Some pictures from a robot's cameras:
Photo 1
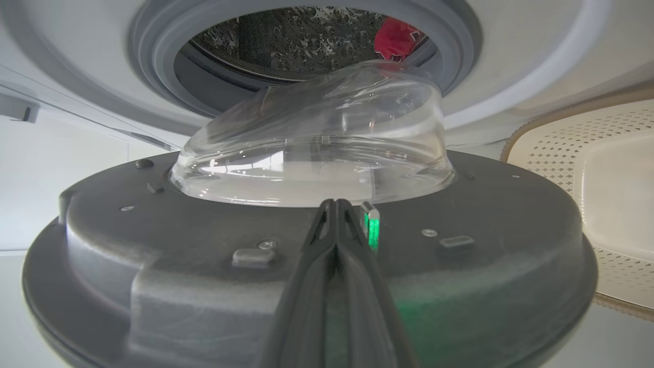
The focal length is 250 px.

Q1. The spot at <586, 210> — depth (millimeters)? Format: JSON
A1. {"answer_mm": 377}

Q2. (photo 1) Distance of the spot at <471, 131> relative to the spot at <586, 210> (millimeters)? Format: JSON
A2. {"answer_mm": 225}

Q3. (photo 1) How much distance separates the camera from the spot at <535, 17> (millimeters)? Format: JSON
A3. {"answer_mm": 134}

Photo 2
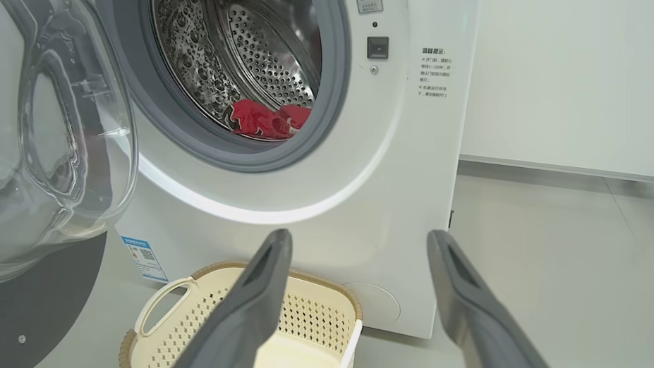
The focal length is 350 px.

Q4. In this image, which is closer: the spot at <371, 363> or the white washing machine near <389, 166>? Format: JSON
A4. {"answer": "white washing machine near <389, 166>"}

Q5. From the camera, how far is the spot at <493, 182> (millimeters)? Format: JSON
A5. {"answer_mm": 974}

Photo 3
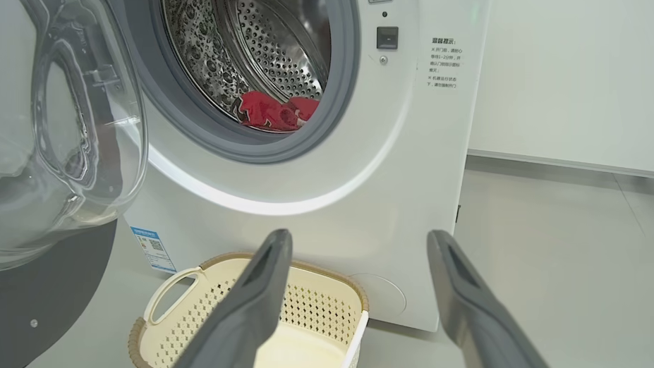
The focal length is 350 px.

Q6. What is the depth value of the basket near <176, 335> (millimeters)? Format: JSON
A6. {"answer_mm": 478}

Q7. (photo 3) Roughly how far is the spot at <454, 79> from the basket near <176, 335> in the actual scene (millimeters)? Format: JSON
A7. {"answer_mm": 476}

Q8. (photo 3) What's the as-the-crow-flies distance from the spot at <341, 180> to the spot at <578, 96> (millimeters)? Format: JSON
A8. {"answer_mm": 713}

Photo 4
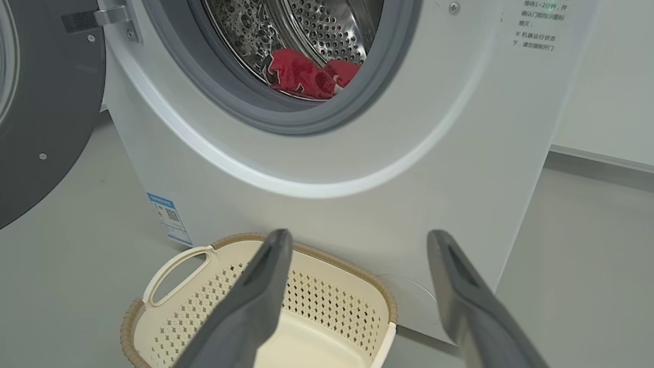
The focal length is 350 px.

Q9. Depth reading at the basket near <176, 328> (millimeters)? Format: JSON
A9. {"answer_mm": 431}

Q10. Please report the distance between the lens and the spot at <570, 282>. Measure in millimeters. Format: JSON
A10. {"answer_mm": 564}

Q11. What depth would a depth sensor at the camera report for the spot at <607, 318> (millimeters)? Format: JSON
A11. {"answer_mm": 502}

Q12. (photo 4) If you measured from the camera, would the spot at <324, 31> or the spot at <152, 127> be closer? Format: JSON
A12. {"answer": "spot at <152, 127>"}

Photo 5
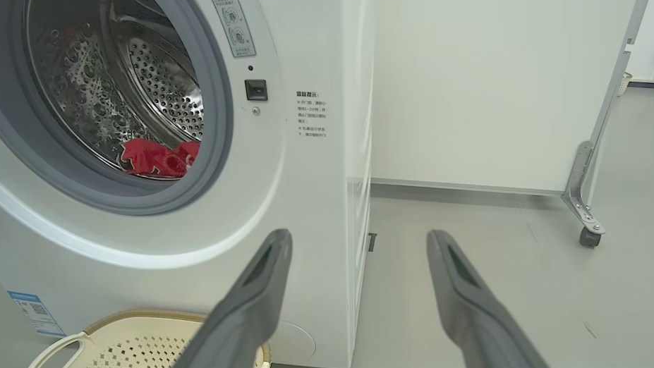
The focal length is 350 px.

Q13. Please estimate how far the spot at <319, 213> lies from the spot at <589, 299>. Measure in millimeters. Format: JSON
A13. {"answer_mm": 658}

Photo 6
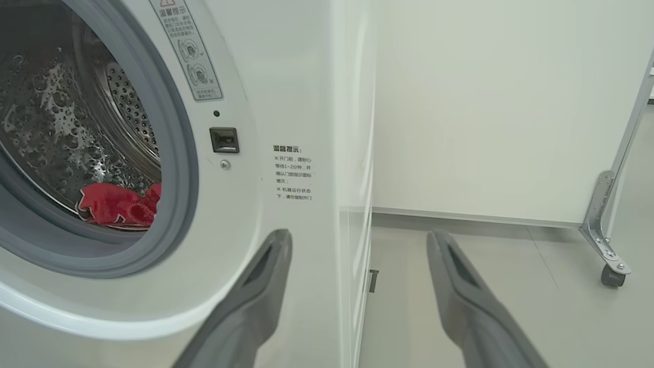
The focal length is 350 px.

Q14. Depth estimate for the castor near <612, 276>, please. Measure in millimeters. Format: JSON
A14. {"answer_mm": 725}

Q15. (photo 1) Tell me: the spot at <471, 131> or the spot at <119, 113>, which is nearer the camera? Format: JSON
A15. {"answer": "spot at <119, 113>"}

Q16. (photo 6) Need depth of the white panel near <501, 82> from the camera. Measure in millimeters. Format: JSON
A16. {"answer_mm": 745}

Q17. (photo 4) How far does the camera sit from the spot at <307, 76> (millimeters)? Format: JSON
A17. {"answer_mm": 450}

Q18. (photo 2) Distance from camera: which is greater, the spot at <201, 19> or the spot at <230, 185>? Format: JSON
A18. {"answer": "spot at <201, 19>"}

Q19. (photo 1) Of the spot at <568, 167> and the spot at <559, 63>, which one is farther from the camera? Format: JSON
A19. {"answer": "spot at <568, 167>"}

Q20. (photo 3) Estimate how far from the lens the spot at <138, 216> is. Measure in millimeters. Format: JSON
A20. {"answer_mm": 604}

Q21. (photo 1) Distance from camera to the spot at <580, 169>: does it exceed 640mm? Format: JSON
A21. {"answer": false}

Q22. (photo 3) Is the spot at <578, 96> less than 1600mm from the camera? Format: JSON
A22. {"answer": true}

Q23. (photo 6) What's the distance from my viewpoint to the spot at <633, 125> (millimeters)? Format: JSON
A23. {"answer_mm": 720}

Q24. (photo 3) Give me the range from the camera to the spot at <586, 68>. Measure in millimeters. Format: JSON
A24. {"answer_mm": 766}

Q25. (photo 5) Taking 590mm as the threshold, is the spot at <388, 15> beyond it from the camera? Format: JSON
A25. {"answer": true}

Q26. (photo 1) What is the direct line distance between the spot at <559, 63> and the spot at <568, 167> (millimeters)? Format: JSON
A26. {"answer_mm": 256}

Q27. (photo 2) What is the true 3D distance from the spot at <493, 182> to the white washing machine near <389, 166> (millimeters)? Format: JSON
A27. {"answer_mm": 717}

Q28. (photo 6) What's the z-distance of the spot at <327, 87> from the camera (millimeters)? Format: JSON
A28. {"answer_mm": 231}

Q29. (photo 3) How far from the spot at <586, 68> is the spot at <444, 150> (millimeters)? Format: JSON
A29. {"answer_mm": 659}

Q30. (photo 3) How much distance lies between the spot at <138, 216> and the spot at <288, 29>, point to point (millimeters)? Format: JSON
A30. {"answer_mm": 446}

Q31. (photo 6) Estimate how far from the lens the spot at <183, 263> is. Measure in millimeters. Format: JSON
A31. {"answer_mm": 344}

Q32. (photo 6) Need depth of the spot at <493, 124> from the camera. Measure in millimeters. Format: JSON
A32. {"answer_mm": 788}

